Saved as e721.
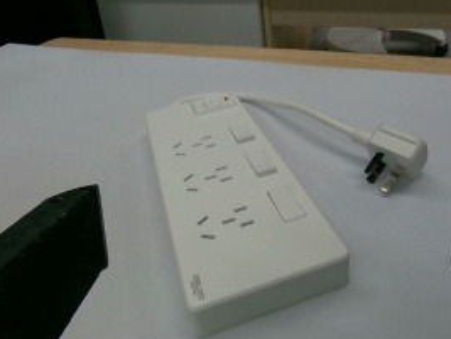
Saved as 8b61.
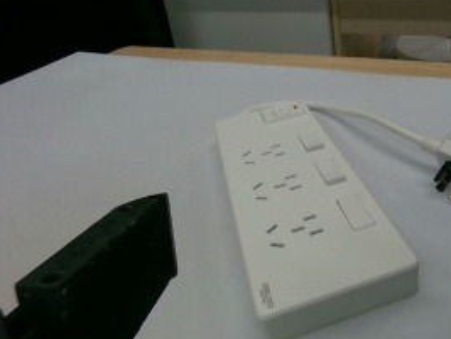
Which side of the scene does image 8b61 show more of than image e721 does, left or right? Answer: left
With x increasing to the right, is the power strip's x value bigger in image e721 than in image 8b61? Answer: no
